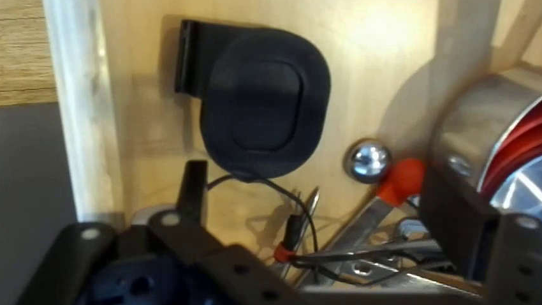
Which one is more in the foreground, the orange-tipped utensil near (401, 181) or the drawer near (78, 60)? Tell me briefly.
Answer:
That's the drawer.
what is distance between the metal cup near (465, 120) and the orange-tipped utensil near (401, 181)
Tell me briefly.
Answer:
roughly 4.1 centimeters
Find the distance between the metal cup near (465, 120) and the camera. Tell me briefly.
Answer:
Looks like 21.9 centimeters.
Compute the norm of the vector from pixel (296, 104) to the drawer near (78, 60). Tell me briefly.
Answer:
They're about 11.3 centimeters apart.
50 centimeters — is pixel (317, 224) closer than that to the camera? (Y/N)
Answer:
Y
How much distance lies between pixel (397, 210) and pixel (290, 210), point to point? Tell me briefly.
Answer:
roughly 5.5 centimeters
